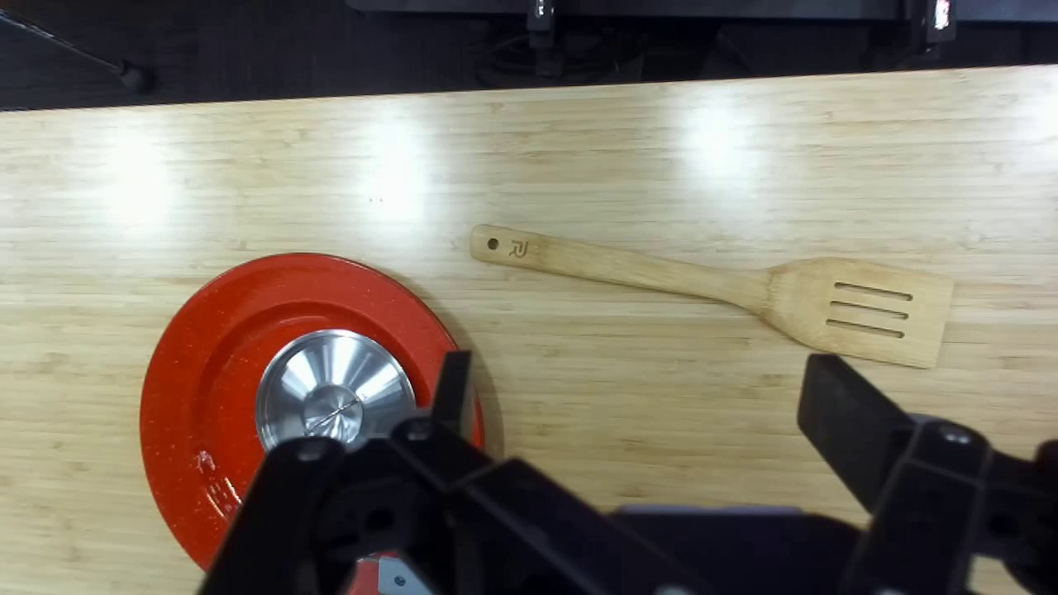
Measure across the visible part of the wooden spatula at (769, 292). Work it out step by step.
Actual size ≈ 30.8 cm
Edges: (469, 240), (945, 323)
Apparent size = √((945 - 469)² + (323 - 240)²) = 483 px
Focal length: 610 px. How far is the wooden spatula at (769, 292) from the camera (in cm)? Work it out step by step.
Distance from the camera = focal length · actual size / apparent size = 610 · 30.8 / 483 = 38.9 cm
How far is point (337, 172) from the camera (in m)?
0.44
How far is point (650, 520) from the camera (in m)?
0.09
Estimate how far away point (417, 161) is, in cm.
43.0
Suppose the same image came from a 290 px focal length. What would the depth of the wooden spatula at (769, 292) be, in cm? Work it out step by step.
Distance from the camera = focal length · actual size / apparent size = 290 · 30.8 / 483 = 18.5 cm
